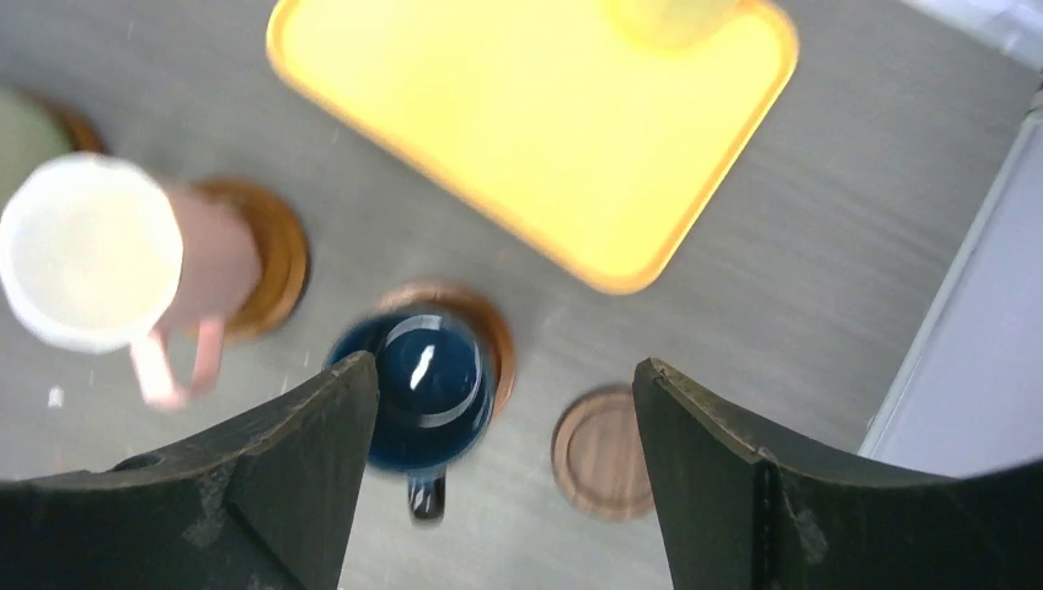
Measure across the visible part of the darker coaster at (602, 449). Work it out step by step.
Physical size ~ 8.9 cm
Edges: (585, 393), (610, 520)
Size in pixels = sqrt((610 - 585)**2 + (520 - 393)**2) = 129 px
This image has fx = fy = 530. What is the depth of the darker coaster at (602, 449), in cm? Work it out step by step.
Depth = focal length * physical size / size in pixels = 530 * 8.9 / 129 = 36.6 cm
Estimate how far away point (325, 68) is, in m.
0.354
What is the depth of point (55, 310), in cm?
24.0
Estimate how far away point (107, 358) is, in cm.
35.6
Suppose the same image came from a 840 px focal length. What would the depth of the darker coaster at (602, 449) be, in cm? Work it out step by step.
Depth = focal length * physical size / size in pixels = 840 * 8.9 / 129 = 58.0 cm
